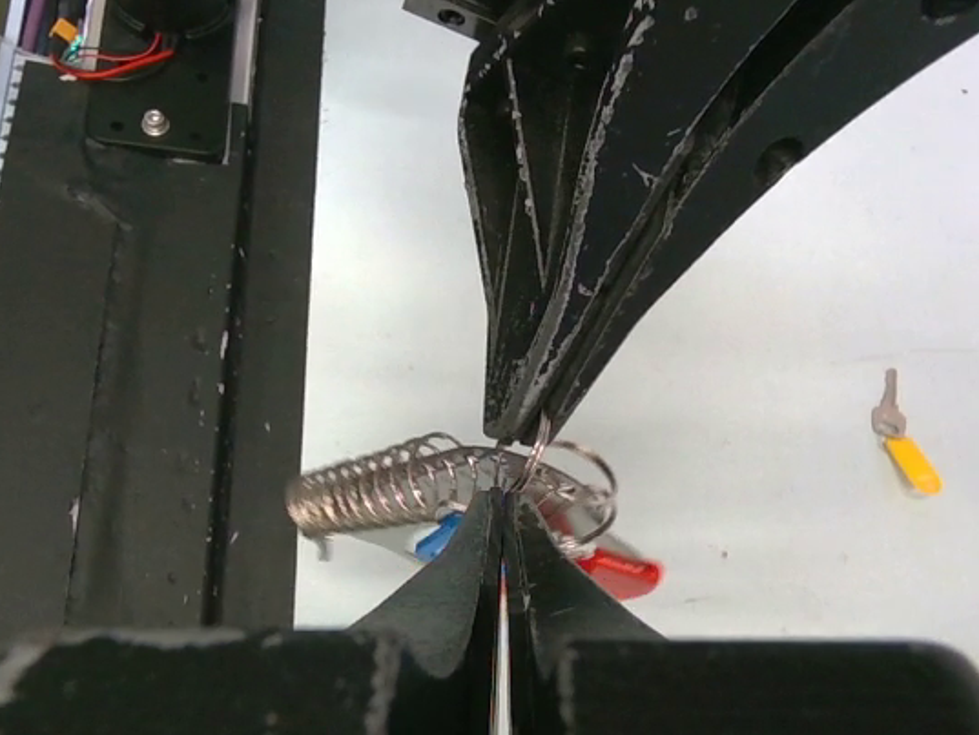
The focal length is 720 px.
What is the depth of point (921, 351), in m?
0.511
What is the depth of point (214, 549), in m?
0.357
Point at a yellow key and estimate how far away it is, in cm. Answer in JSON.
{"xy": [905, 451], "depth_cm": 47.4}
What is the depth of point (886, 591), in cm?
45.2
